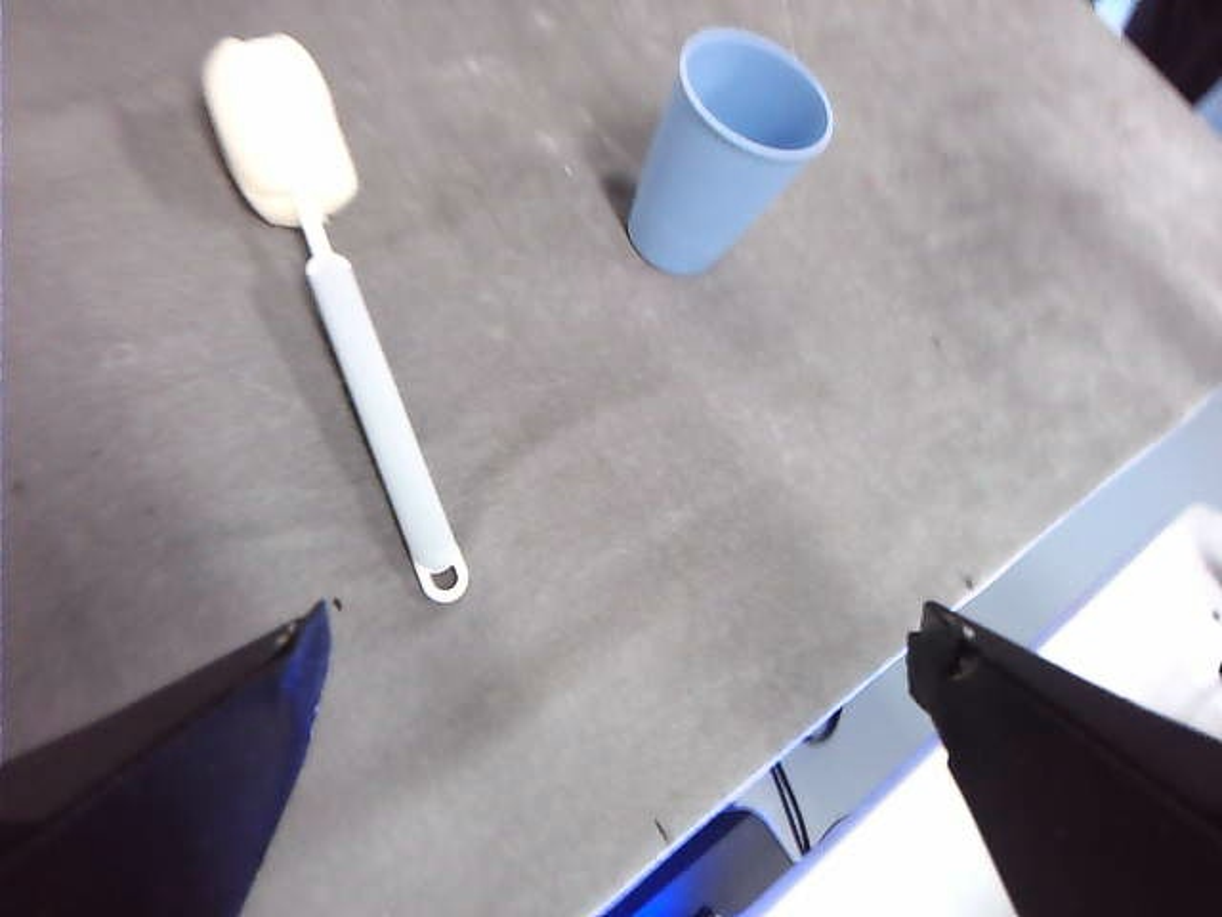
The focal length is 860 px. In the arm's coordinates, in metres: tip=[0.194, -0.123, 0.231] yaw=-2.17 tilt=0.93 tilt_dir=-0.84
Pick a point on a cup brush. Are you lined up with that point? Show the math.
Cup brush: at (361, 375)
Spot straight below the gripper: (434, 835)
Error right in the image ≈ -0.054 m
Error up in the image ≈ 0.178 m
Image right, in the arm's axes = (cos(yaw), sin(yaw)) = (cos(-2.17), sin(-2.17)) = (-0.564, -0.826)
Image up, in the arm's axes = (-sin(yaw), cos(yaw)) = (0.826, -0.564)
Move = error right · image right + error up · image up = -0.054 · (-0.564, -0.826) + 0.178 · (0.826, -0.564) = (0.177, -0.056) m
New position = tip + move = (0.194, -0.123) + (0.177, -0.056) = (0.371, -0.179) m
Length of the move = √(0.177² + (-0.056)²) = 0.186 m
Lined up (within 0.02 m)? 0.186 ≥ 0.02, so no
